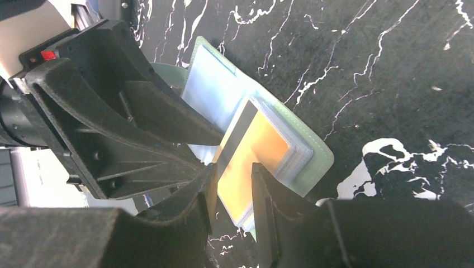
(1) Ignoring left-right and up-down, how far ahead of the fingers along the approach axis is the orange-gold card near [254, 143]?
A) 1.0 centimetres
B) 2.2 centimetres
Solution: B
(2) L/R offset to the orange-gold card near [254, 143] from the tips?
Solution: Right: 2.0 centimetres.
